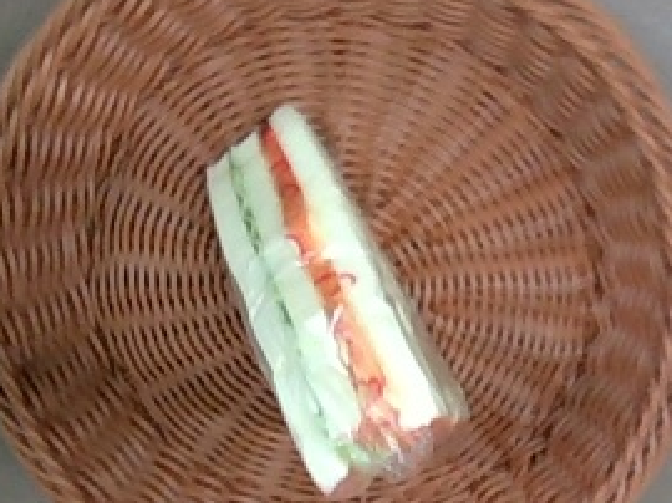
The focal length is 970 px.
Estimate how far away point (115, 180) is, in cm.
40.4
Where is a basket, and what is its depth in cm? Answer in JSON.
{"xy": [581, 197], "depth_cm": 41.0}
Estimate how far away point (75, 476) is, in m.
0.403
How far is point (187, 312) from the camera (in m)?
0.423
